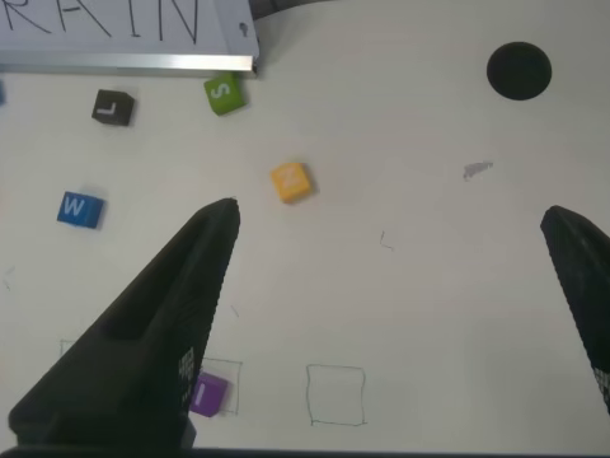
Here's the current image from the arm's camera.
### How much is the width of the drawn square near (337,382)? Give it in meters.
0.048 m

